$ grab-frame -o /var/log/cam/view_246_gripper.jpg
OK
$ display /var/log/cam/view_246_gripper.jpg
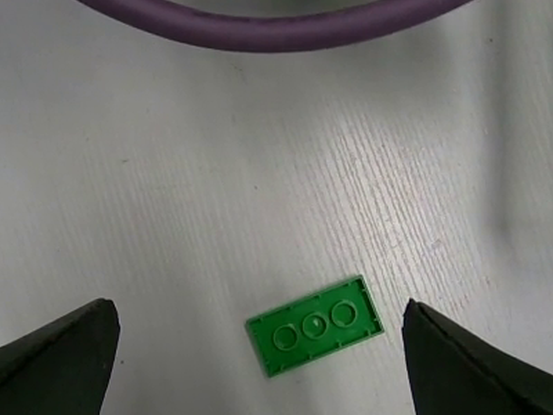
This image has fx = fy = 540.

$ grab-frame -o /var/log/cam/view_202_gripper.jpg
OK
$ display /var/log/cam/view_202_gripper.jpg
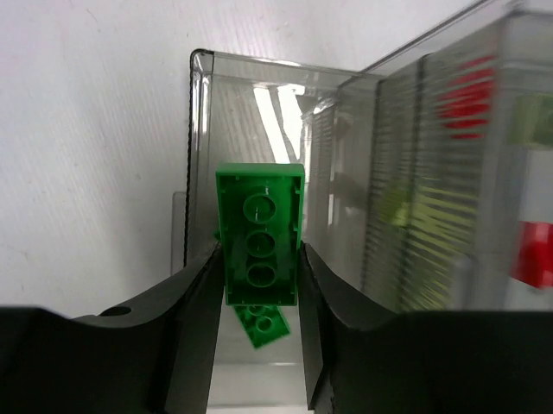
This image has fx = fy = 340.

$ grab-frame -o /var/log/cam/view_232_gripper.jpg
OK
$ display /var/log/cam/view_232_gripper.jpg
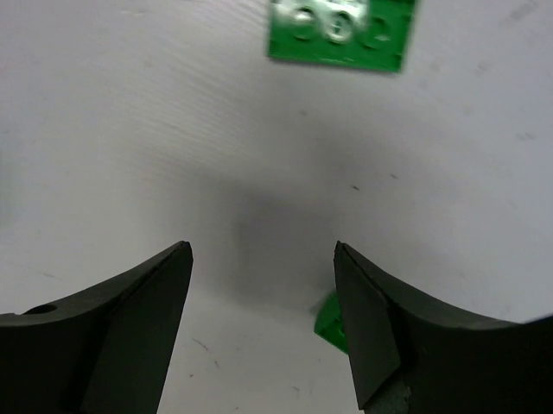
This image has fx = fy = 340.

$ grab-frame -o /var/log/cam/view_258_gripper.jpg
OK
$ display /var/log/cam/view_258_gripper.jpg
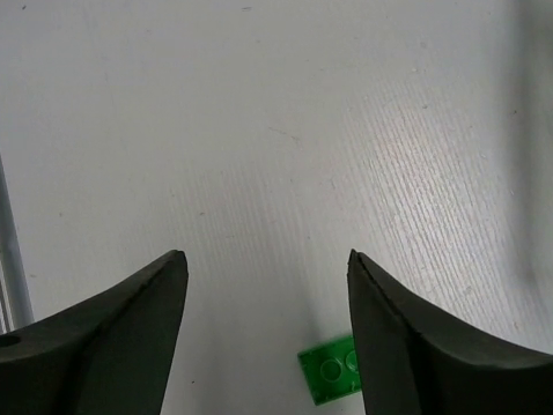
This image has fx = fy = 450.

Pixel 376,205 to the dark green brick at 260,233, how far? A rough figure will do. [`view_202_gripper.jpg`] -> About 10 cm.
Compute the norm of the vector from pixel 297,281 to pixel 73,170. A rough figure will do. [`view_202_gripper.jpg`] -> About 19 cm.
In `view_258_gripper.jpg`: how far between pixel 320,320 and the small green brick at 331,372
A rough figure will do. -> About 3 cm.
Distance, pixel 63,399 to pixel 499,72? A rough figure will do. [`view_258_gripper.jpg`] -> About 29 cm.
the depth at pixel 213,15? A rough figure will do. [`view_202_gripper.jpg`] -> About 24 cm.
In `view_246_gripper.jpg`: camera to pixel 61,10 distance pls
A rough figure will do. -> About 30 cm.
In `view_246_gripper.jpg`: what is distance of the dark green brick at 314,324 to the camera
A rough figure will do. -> About 28 cm.
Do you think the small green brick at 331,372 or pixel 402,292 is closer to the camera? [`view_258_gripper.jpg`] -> Pixel 402,292.
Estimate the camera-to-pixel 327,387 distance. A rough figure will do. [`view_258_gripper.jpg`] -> About 27 cm.
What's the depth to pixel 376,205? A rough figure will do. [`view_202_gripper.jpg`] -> About 21 cm.
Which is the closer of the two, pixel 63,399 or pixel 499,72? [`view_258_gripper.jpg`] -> Pixel 63,399.
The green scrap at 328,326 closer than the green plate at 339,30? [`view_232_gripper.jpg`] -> No.
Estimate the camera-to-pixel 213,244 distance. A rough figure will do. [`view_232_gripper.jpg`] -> About 21 cm.
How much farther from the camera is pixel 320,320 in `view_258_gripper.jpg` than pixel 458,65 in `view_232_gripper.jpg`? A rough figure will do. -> 12 cm.
